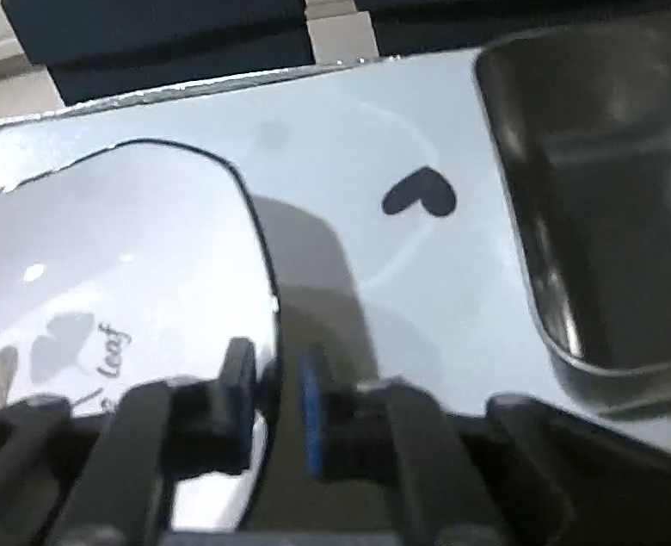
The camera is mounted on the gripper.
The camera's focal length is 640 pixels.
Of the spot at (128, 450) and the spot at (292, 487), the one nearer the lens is the spot at (128, 450).
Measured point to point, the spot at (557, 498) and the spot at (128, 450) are 5.1 centimetres apart.
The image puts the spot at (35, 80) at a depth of 207.7 centimetres.
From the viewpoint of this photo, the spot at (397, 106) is 27.7 centimetres away.
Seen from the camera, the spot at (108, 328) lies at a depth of 21.7 centimetres.
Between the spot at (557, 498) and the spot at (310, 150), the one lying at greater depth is the spot at (310, 150).
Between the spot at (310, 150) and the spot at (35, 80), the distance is 220.0 centimetres.
